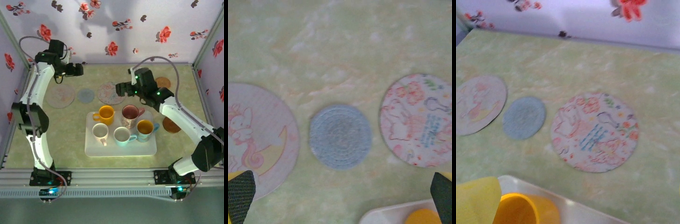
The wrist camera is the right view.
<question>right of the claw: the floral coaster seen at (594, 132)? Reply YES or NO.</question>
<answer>YES</answer>
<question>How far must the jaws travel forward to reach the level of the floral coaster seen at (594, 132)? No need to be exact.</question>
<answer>~25 cm</answer>
